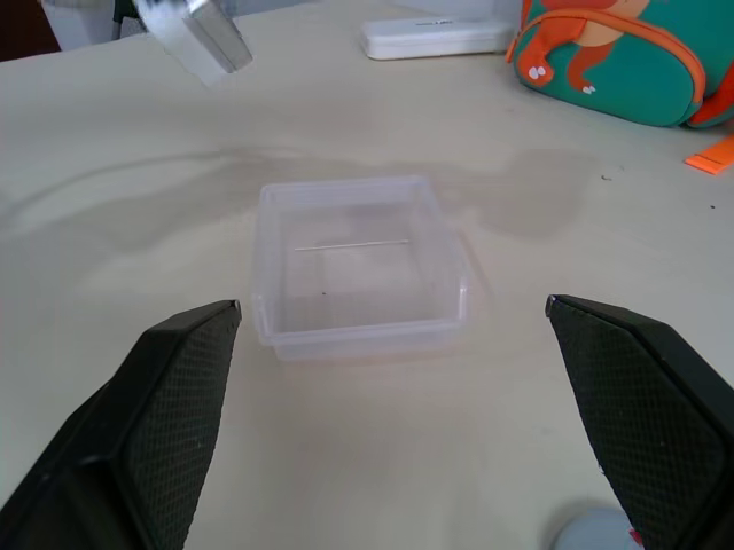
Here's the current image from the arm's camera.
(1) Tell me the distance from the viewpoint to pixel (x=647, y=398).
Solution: 0.069m
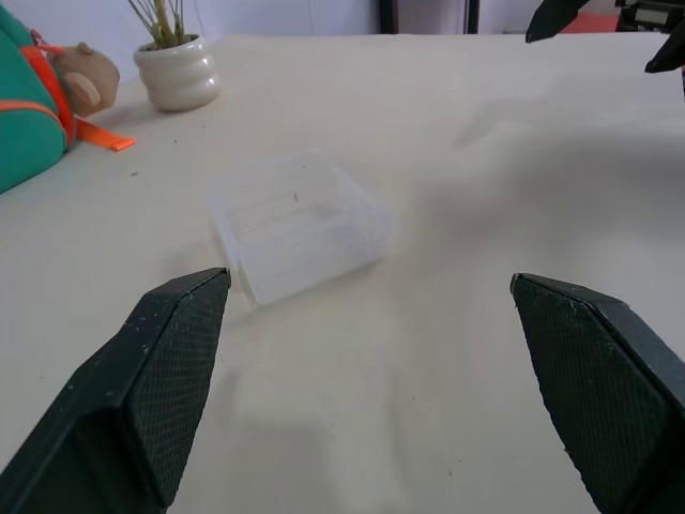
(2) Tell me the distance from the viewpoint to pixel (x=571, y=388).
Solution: 0.077m
